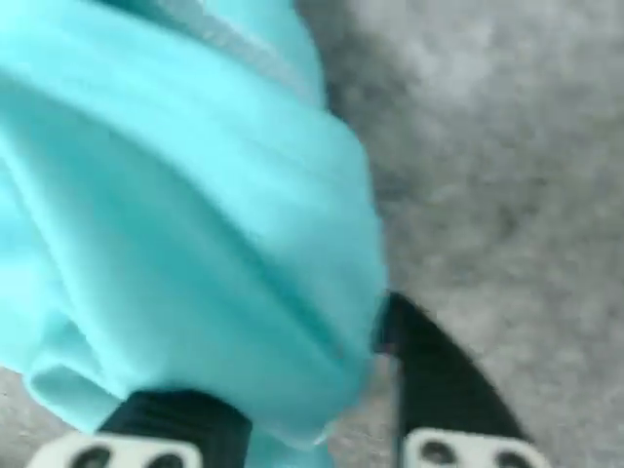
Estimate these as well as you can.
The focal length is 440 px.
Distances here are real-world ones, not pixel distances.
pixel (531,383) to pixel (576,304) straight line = 3.7 centimetres
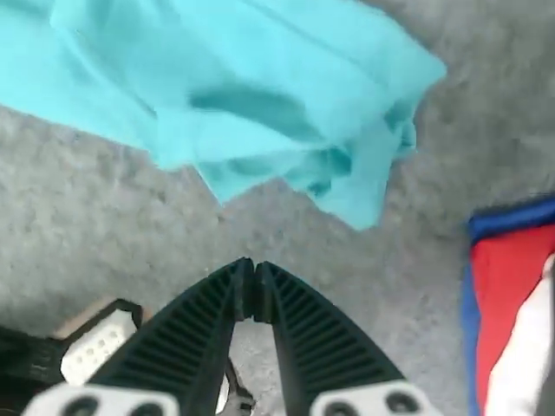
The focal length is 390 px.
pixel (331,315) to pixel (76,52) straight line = 17.5 centimetres
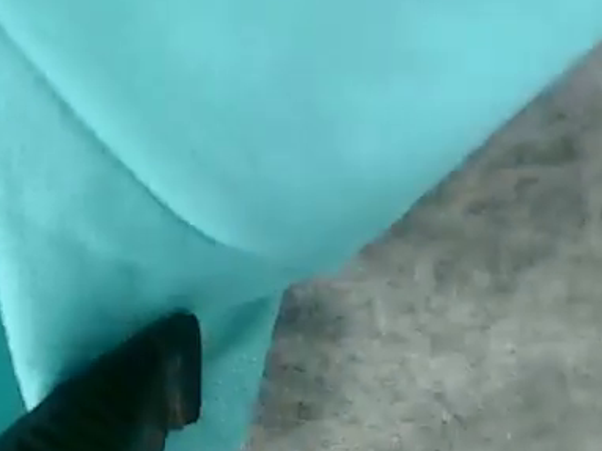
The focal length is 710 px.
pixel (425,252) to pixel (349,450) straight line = 6.8 centimetres
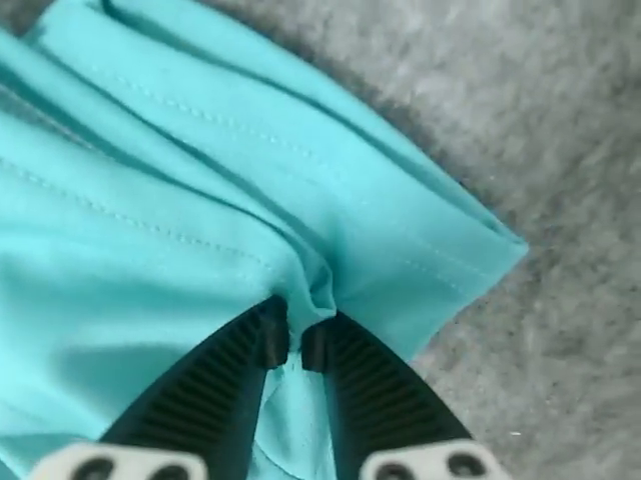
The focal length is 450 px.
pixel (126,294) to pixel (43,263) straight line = 2.1 centimetres
